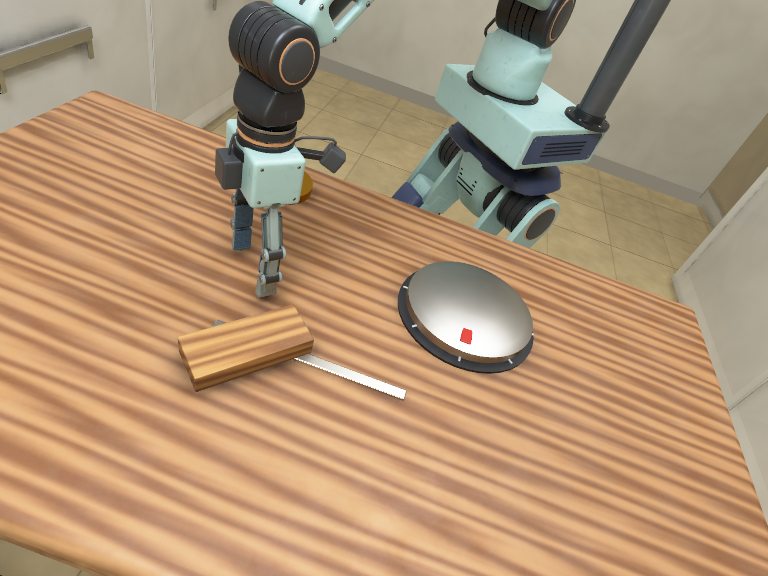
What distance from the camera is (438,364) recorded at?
0.657 m

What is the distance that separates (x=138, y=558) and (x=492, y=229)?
94.8cm

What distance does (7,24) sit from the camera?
129.7 centimetres

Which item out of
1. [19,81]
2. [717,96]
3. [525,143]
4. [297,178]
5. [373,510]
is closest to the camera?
[373,510]

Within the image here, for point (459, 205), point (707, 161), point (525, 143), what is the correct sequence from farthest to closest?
point (707, 161)
point (459, 205)
point (525, 143)

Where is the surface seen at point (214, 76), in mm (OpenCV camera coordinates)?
(-826, -1030, 2428)

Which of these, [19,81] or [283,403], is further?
[19,81]

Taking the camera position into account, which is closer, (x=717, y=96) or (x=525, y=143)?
(x=525, y=143)

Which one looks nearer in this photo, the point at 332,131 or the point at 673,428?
the point at 673,428

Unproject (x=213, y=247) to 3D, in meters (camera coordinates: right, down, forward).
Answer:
(-0.243, -0.058, 0.710)

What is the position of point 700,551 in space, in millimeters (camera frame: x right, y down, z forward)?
(353, 294, 555)

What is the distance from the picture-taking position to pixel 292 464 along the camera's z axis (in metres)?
0.510

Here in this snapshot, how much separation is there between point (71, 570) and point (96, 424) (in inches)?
33.85

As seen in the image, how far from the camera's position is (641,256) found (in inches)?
106.24

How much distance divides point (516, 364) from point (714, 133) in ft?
11.496

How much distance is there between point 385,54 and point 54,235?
330.8 cm

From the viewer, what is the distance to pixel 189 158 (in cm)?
85.2

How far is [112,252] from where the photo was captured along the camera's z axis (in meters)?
0.655

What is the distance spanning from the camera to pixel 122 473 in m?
0.463

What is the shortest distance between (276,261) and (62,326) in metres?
0.246

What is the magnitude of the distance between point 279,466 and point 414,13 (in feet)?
11.378

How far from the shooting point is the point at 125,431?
0.492 metres

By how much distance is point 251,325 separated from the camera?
1.914ft
